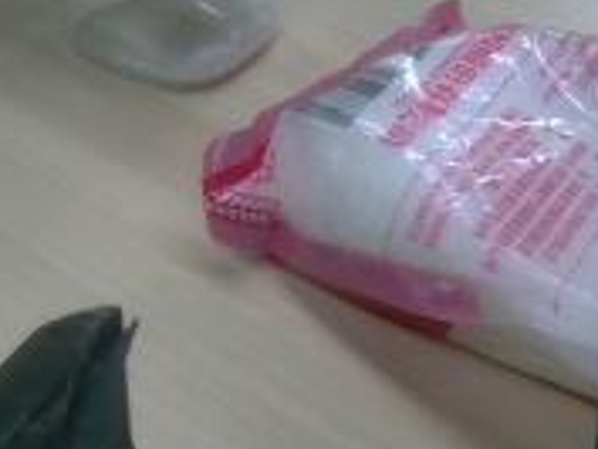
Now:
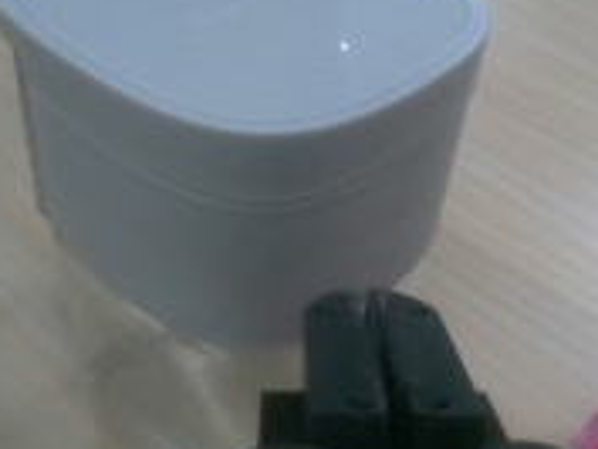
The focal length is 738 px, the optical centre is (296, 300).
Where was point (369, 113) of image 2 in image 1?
out of view
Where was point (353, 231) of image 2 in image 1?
out of view
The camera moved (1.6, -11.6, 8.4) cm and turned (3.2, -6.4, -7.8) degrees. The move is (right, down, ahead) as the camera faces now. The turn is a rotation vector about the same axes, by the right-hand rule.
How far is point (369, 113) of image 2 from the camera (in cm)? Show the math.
Match in image 1: out of view, so can't triangulate
Estimated depth: about 11.3 cm
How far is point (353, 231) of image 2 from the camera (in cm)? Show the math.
Match in image 1: out of view, so can't triangulate
Estimated depth: about 12.2 cm
